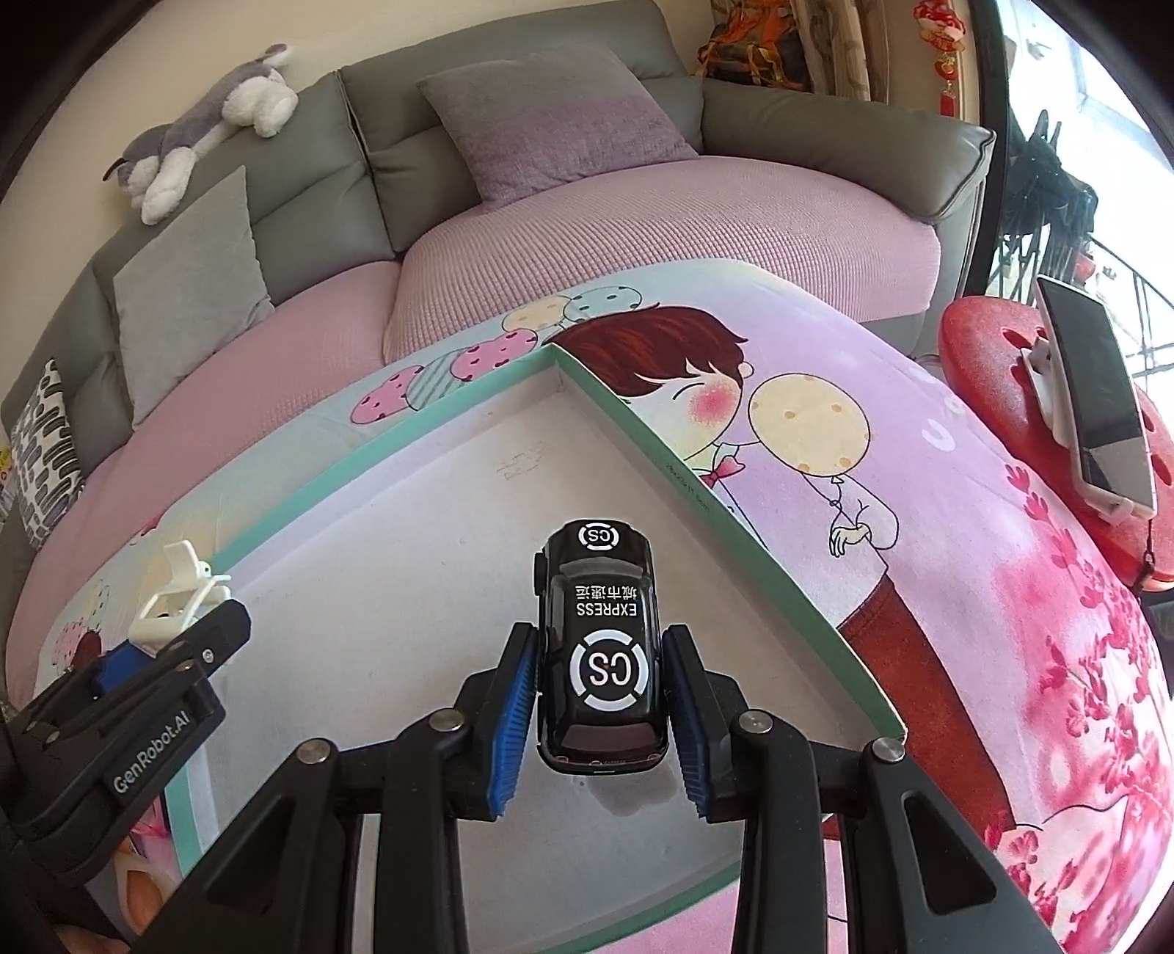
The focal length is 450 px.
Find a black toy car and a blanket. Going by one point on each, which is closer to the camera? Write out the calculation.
Black toy car: at (601, 707), depth ~ 9.3 cm
Blanket: at (862, 514), depth ~ 15.9 cm
Comparison: 9.3 < 15.9
Closer: black toy car
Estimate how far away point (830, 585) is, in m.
0.148
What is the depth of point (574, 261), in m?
0.392
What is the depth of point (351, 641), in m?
0.178
